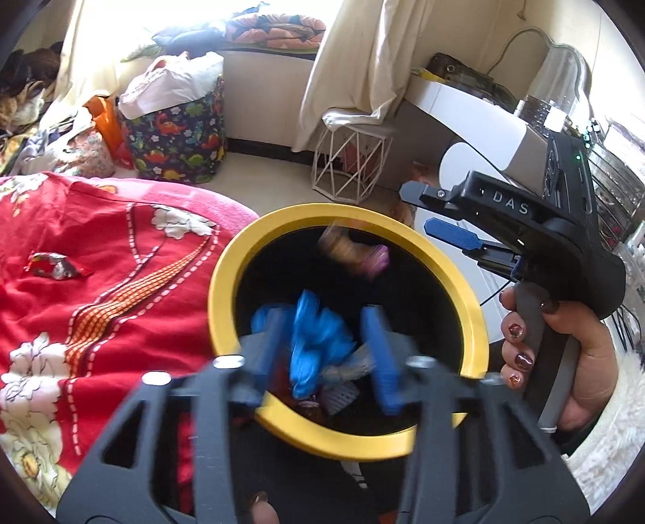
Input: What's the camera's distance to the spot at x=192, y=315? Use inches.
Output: That's 7.3 inches.
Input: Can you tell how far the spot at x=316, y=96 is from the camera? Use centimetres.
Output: It's 100.9 centimetres away.
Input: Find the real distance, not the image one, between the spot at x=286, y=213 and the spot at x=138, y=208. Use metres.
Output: That's roughly 0.172 metres.
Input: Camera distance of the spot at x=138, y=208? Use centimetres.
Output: About 21.5 centimetres from the camera.
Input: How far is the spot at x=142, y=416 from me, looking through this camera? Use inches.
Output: 2.0 inches from the camera.
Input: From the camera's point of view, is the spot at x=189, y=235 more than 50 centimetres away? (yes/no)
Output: No.
